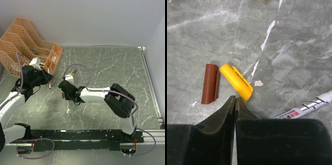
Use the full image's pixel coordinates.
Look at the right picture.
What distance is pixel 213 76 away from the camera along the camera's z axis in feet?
0.49

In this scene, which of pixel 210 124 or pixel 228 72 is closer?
pixel 210 124

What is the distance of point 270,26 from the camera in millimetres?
148

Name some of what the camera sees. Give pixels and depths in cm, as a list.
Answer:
- yellow pen cap [236,81]: 14.8 cm
- uncapped white pen [320,101]: 14.7 cm
- brown pen cap [209,83]: 14.9 cm

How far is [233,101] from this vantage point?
12.6 centimetres

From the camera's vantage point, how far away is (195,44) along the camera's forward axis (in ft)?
0.51

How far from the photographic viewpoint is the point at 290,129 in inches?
1.34

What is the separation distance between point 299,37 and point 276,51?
0.082ft

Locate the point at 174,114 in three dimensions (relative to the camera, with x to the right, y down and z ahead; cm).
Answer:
(-8.6, 3.7, 16.7)

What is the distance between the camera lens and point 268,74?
154mm

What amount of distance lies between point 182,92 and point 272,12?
0.415ft

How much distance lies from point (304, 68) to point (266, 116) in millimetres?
63

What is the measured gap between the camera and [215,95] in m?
0.16

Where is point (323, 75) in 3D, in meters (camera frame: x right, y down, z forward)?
(0.073, -0.007, 0.151)

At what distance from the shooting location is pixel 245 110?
4.03 inches

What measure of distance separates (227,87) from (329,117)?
0.11 metres
